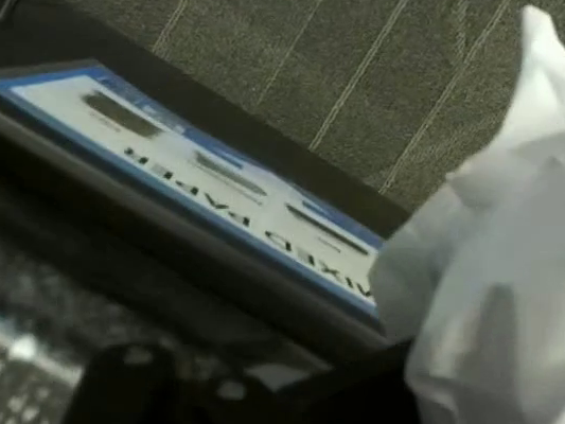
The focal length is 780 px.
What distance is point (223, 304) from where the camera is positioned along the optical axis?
32.3 centimetres

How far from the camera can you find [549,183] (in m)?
0.125

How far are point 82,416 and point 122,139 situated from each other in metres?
0.276

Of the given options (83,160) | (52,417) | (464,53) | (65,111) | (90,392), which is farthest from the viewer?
(464,53)

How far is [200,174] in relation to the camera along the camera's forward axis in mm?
404

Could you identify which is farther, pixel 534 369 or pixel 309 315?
pixel 309 315

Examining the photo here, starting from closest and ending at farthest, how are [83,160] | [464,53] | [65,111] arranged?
1. [83,160]
2. [65,111]
3. [464,53]

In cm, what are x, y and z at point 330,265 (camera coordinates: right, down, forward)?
(2.3, 2.6, 37.9)

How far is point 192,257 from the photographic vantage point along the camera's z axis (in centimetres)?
31.5

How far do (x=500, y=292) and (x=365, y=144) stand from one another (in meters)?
0.877

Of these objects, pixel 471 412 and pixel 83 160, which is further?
pixel 83 160

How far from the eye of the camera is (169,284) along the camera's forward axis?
32.3 cm

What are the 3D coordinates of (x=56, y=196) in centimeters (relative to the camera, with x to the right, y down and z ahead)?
(-8.9, -0.6, 31.3)

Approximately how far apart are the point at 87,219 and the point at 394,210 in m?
0.500

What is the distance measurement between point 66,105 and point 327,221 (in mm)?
187

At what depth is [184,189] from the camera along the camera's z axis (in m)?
0.355

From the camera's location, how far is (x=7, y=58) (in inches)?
15.52

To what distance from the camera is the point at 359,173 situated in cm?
99.9

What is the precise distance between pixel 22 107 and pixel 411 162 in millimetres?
727

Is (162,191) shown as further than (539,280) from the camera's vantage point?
Yes

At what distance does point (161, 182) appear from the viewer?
345 millimetres

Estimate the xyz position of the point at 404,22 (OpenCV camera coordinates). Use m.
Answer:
(0.151, -0.235, 0.961)

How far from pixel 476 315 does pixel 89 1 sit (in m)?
0.907
